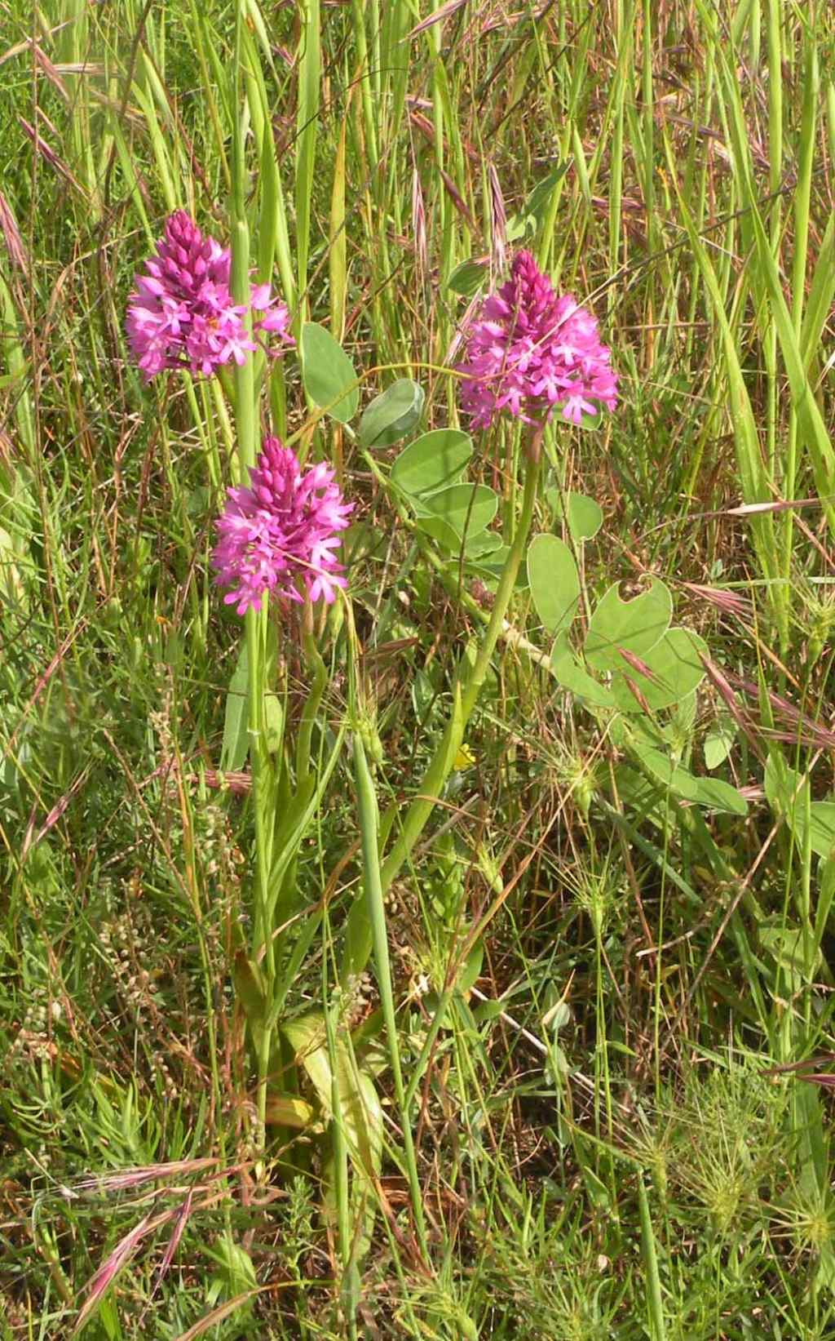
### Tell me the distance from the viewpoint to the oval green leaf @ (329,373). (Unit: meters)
0.651 meters

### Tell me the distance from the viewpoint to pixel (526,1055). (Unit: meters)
0.672 meters

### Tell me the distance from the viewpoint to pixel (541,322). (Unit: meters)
0.580 meters

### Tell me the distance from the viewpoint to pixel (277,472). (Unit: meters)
0.560 meters

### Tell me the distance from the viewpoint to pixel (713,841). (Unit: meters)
0.674 meters

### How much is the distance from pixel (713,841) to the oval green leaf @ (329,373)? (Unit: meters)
0.198 meters

